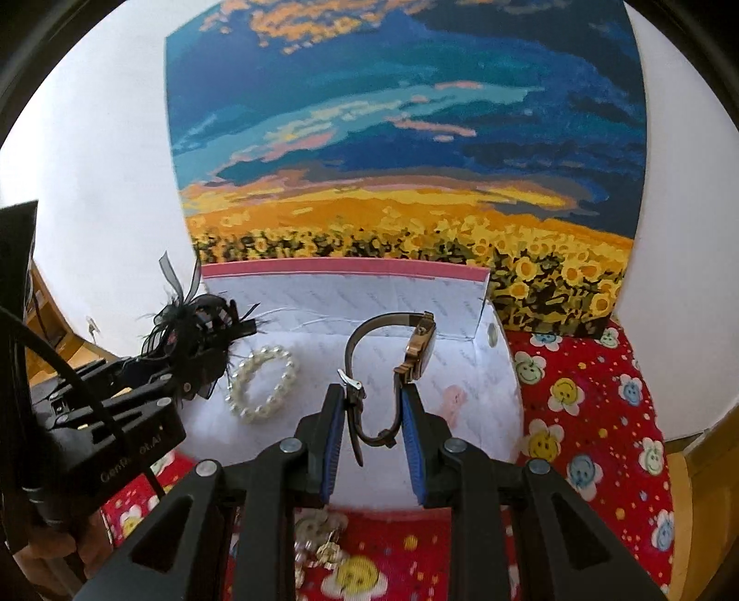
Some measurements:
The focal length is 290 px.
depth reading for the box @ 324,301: 26 cm
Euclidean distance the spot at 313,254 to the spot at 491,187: 18 cm
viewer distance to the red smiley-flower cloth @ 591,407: 18 cm
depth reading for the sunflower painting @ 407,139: 19 cm
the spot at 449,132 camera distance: 18 cm
